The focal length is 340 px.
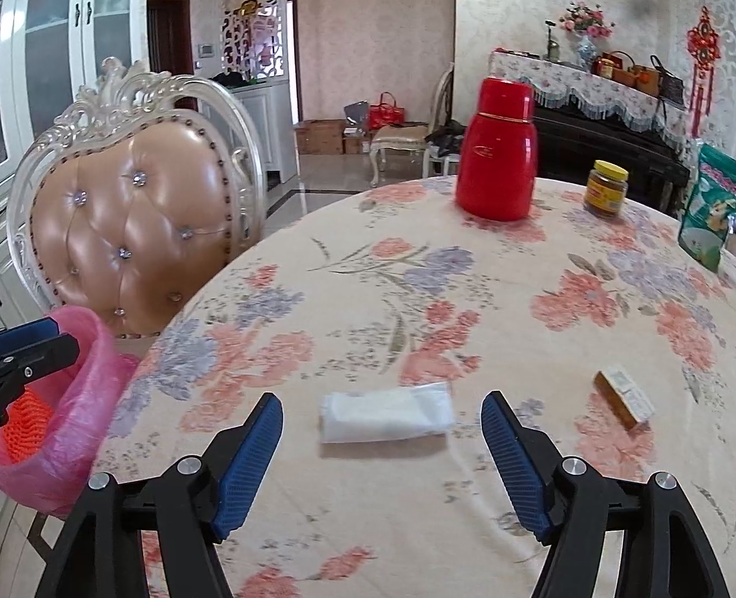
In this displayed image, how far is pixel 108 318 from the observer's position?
0.510 m

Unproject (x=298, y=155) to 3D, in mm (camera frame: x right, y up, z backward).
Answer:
(-840, 1732, -3765)

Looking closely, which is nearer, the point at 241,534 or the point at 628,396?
the point at 241,534

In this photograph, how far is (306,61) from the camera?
129.40 inches

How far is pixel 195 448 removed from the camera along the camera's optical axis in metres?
0.226

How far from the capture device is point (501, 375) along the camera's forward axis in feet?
0.915

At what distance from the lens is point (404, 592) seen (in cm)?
14.6

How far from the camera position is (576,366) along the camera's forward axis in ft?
0.919

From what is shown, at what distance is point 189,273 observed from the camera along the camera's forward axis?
538 mm

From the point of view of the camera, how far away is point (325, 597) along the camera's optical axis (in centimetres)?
14.4

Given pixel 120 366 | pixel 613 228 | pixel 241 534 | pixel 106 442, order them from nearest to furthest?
pixel 241 534
pixel 106 442
pixel 120 366
pixel 613 228

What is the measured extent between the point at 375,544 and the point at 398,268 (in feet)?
1.019

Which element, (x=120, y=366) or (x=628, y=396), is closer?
(x=628, y=396)

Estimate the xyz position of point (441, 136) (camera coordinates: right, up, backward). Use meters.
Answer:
(0.504, 1.143, -2.131)

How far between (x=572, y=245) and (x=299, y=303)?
0.421 meters

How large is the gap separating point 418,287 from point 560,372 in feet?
0.597

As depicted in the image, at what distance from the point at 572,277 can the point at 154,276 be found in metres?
0.658

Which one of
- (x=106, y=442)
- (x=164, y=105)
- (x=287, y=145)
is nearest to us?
(x=106, y=442)

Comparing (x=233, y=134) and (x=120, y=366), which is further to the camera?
(x=233, y=134)

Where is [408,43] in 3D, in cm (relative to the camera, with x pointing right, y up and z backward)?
(40.9, 282.7, -293.0)

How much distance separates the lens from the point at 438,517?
186 mm

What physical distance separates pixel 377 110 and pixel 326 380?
3747 millimetres

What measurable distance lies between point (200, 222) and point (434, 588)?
0.572m
